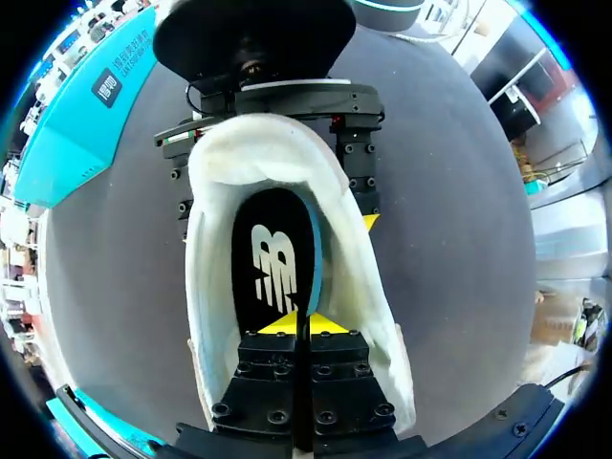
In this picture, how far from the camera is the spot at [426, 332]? 15.3 centimetres
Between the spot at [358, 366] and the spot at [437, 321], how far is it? 14.7 centimetres
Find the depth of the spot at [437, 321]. 15.4 centimetres
